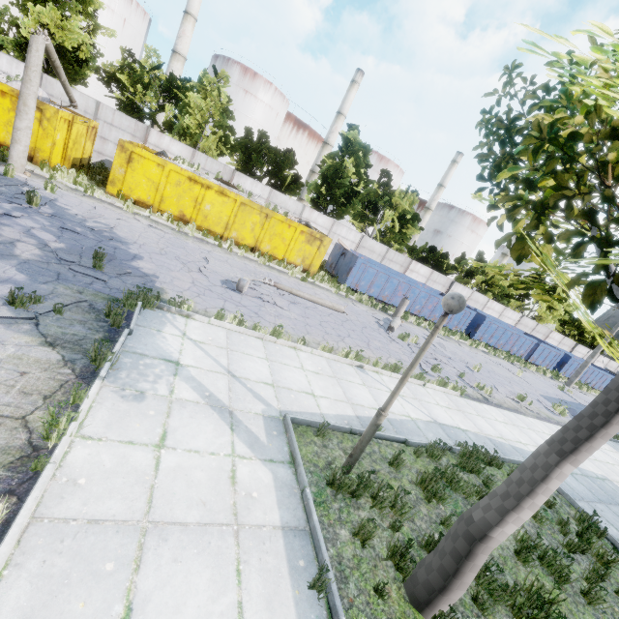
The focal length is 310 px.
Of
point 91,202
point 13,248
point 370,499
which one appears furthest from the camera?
point 91,202

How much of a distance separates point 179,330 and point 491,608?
7.05 metres

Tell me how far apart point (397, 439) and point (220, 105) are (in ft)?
78.8

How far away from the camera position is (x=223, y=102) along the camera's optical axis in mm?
22469

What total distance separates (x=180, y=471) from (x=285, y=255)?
15.4 metres

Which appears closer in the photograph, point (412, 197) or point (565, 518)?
point (565, 518)

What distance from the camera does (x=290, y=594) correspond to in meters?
3.28

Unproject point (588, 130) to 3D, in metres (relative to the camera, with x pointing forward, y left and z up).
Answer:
(3.00, -2.70, 1.74)

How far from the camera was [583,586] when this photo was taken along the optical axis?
5160 mm

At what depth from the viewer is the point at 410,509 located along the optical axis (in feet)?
15.7

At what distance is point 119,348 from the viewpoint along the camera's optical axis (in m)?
5.30

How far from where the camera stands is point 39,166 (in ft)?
45.6

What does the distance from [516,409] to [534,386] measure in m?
8.83

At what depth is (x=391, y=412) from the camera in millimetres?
7988

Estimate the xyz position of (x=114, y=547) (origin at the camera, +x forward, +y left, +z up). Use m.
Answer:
(2.96, 1.87, -2.28)

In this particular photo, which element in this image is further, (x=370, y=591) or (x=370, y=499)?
(x=370, y=499)

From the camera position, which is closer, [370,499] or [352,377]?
[370,499]

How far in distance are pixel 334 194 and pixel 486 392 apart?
19.1 m

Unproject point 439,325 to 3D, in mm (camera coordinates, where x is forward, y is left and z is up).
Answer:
(4457, -1873, -230)

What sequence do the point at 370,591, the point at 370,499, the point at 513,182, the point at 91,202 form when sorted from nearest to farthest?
the point at 370,591
the point at 513,182
the point at 370,499
the point at 91,202

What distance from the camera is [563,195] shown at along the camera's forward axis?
2258 millimetres

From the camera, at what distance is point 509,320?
118 ft

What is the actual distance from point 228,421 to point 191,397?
2.44 feet
